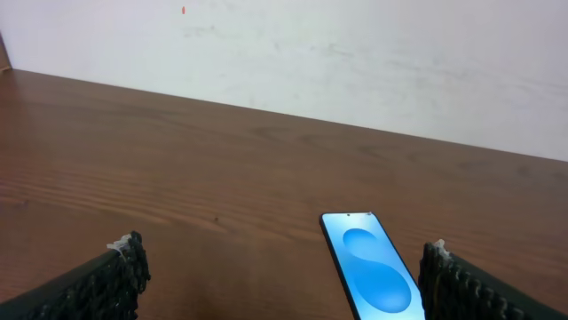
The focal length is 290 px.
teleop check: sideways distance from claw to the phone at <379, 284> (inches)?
Around 3.6 in right.
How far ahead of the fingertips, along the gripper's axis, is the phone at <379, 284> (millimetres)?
The phone at <379, 284> is 127 mm ahead.
